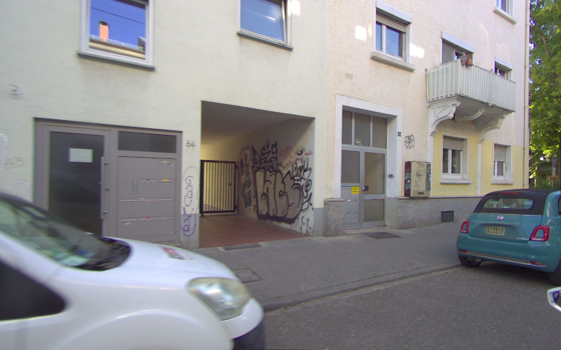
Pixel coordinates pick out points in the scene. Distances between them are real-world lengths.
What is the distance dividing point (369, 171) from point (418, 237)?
269 centimetres

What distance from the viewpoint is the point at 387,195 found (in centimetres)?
873

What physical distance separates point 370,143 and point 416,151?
1691 millimetres

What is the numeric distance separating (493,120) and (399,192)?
200 inches

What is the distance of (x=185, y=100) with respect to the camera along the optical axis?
5476 millimetres

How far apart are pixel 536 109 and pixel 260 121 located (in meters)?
16.7

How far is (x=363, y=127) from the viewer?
9.77 meters

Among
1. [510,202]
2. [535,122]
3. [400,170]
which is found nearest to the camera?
[510,202]

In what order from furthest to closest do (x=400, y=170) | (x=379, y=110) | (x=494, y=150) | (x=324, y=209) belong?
(x=494, y=150) → (x=400, y=170) → (x=379, y=110) → (x=324, y=209)

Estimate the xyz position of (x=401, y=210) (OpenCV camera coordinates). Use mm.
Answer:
(3527, 955, 8561)

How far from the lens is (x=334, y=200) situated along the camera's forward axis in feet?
23.8

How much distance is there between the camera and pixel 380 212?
8.97 metres

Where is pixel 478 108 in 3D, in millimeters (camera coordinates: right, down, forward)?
(6487, -2190, 9510)

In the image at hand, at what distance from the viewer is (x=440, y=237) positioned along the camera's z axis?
7636 millimetres

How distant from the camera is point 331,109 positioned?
288 inches

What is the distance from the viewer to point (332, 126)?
7352 mm

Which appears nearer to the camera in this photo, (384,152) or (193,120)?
(193,120)

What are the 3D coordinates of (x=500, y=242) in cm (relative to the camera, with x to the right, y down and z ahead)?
(365, 106, 481)

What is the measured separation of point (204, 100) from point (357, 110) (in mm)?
4475

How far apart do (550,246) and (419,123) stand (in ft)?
18.0

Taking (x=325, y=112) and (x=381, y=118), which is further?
(x=381, y=118)

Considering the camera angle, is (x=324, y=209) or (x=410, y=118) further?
(x=410, y=118)

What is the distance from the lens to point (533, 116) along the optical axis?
1533 cm
